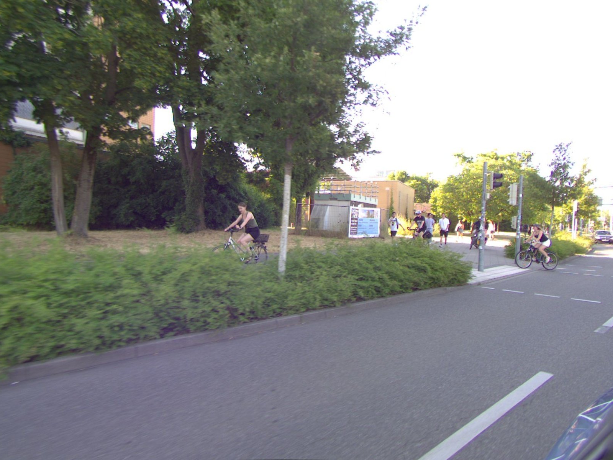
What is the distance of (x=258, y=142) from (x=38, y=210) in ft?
55.6

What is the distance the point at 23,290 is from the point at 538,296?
918 centimetres

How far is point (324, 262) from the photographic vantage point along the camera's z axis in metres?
6.72

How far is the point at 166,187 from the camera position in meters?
21.5

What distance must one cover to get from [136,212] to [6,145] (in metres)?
7.08

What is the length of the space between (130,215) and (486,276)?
58.3ft

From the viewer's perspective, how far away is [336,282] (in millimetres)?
6571

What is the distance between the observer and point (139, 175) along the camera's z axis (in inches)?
801

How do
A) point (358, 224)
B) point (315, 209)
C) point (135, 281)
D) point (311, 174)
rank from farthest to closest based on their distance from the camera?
point (315, 209) > point (358, 224) > point (311, 174) > point (135, 281)

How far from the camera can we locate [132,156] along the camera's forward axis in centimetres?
2196

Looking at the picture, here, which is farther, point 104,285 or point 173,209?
point 173,209

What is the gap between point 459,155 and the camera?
183 ft

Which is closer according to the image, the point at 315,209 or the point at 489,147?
the point at 315,209

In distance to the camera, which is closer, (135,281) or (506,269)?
(135,281)

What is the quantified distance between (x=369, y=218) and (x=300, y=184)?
7112mm

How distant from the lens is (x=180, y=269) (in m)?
4.72

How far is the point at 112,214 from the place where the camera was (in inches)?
852

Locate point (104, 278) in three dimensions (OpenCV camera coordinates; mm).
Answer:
(-2337, 543, 4269)

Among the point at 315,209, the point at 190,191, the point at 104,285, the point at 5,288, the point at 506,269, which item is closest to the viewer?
the point at 5,288

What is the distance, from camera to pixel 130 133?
1120cm

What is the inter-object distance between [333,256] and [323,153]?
6.99 feet

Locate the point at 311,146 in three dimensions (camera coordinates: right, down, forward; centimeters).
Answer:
(8, -134, 634)

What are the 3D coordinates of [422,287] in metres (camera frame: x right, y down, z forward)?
(2.54, 1.23, 8.58)
